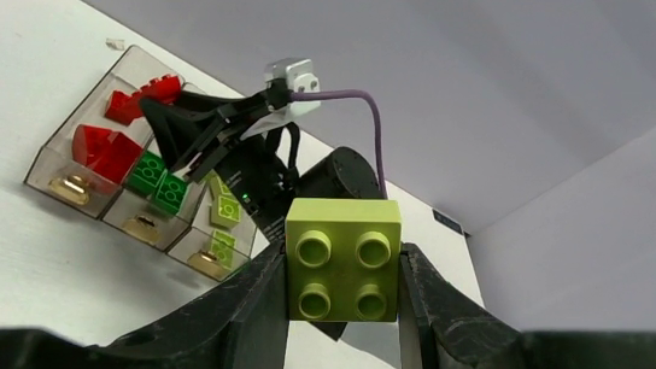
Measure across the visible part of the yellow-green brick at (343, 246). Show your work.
Physical size ≈ 3.5 cm
Edges: (343, 199), (343, 321)
Apparent size = 321 − 199 = 122 px
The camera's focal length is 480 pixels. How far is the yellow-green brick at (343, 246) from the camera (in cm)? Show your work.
Depth = focal length × physical size / apparent size = 480 × 3.5 / 122 = 13.8 cm
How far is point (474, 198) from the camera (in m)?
1.103
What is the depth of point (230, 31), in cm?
73.4
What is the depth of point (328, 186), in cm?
39.4
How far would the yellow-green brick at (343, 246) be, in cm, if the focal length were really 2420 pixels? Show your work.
Depth = focal length × physical size / apparent size = 2420 × 3.5 / 122 = 69.4 cm
